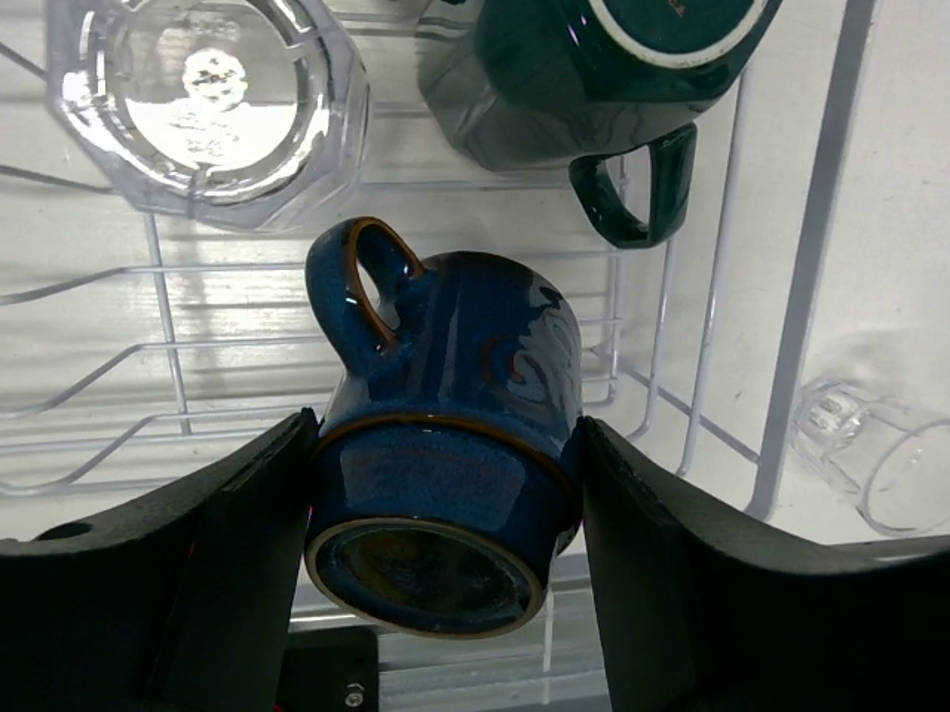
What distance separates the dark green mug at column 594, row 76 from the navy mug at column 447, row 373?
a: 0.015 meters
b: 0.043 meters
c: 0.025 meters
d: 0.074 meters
d
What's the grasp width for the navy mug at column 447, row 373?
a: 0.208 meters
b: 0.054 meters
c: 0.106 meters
b
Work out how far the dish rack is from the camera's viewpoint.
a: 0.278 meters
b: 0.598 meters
a
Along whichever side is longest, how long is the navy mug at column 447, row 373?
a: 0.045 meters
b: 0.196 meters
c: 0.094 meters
c
